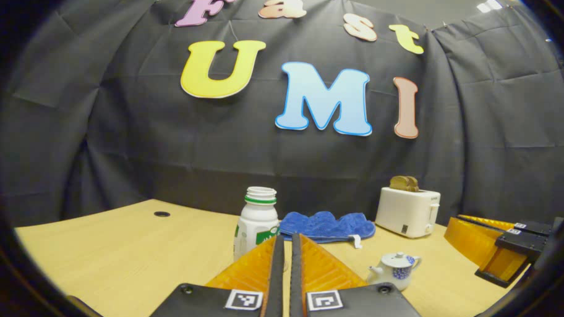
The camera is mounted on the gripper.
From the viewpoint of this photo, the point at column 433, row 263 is 31 centimetres away.
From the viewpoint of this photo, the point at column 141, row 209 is 57 centimetres away.
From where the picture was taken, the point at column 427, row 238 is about 48 centimetres away.
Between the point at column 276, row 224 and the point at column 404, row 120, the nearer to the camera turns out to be the point at column 276, row 224.
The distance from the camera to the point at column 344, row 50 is 73 centimetres.
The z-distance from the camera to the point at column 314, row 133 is 71 centimetres.
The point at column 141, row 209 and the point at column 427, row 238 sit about 101 centimetres from each other.
